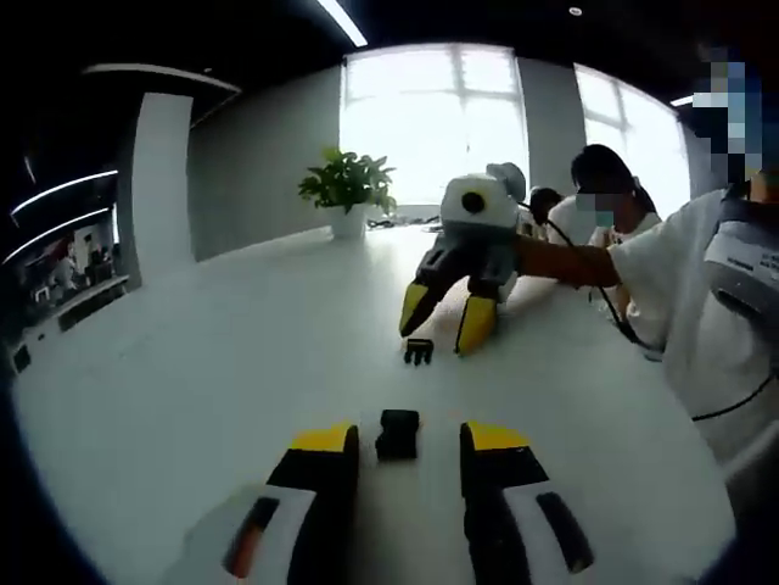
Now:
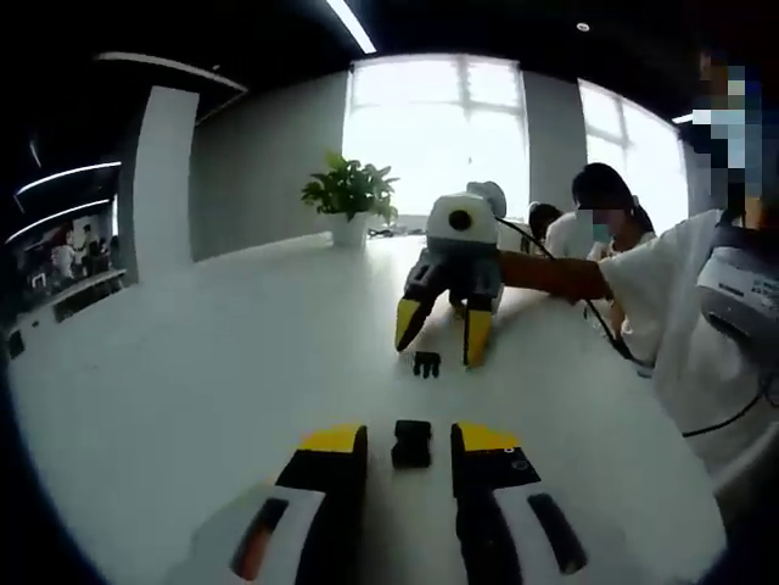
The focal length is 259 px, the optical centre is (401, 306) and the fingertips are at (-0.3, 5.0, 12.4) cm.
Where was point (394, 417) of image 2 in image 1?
[383, 408]
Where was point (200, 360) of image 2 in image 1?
[197, 357]
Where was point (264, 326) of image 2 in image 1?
[261, 321]
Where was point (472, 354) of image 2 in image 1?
[466, 341]
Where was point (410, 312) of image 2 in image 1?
[417, 298]
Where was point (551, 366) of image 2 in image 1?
[558, 354]
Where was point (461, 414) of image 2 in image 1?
[465, 408]
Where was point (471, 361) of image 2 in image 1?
[463, 348]
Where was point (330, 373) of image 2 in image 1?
[327, 366]
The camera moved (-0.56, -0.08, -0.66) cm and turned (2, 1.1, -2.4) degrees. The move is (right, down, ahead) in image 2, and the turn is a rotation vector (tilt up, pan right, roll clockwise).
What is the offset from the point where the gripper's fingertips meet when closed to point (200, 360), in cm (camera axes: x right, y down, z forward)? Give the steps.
Match in image 1: (197, 357)
Lens distortion: too large to triangulate
Depth by eye ≈ 18.2 cm
Right of the camera ≈ -18.6 cm
Down from the camera ≈ 4.9 cm
From the fingertips = (right, down, depth) − fingertips = (-18.6, 4.9, 18.2) − (-0.3, 5.0, 12.4) = (-18.3, -0.1, 5.8) cm
Between the fingers? no
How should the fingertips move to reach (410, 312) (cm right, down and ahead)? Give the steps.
Match in image 1: (417, 298)
Lens distortion: small
With the camera's turn undone = (417, 298) rotated by (-2, -1.1, 2.4) degrees = (412, 308)
Parallax in y = 308 − 312 = -4 px, too small to triangulate
Depth by eye ≈ 22.6 cm
Right of the camera = (x − centre x) × depth / focal length = (410 − 401) × 22.6 / 259 = 0.8 cm
Down from the camera = (y − centre y) × depth / focal length = (312 − 306) × 22.6 / 259 = 0.5 cm
From the fingertips = (right, down, depth) − fingertips = (0.8, 0.5, 22.6) − (-0.3, 5.0, 12.4) = (1.1, -4.5, 10.2) cm
Between the fingers? no
